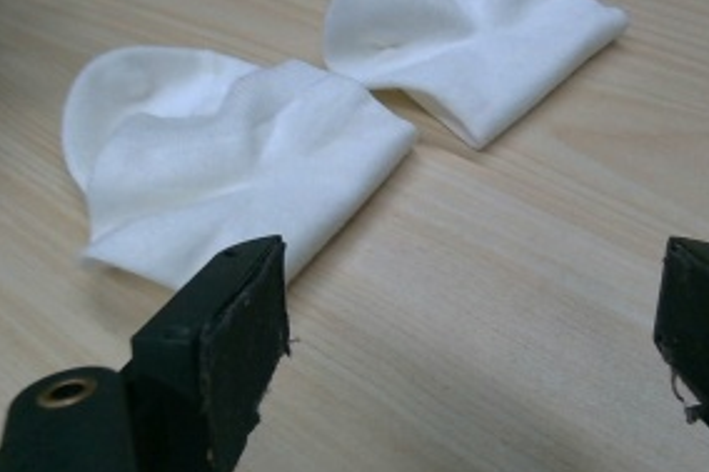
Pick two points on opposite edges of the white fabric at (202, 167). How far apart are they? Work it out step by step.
Actual span: about 10.4 cm
Opposite edges: (68, 167), (395, 167)
Span in the image = 395 - 68 = 327 px
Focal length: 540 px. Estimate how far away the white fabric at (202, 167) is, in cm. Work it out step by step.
Distance from the camera = focal length * actual span / span in the image = 540 * 10.4 / 327 = 17.2 cm
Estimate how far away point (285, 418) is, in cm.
13.3
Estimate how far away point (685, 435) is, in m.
0.127
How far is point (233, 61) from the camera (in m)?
0.198
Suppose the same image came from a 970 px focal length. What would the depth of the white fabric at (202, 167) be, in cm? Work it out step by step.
Distance from the camera = focal length * actual span / span in the image = 970 * 10.4 / 327 = 30.9 cm
